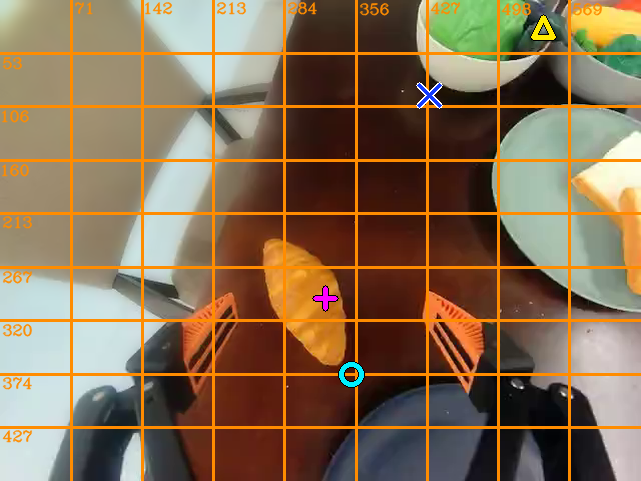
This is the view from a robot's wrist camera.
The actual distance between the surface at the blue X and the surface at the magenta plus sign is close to 32 cm.
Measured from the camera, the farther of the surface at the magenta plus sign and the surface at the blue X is the surface at the blue X.
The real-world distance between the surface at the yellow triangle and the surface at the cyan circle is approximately 40 cm.
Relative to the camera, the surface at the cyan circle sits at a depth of 24 cm.
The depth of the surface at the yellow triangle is 23 cm.
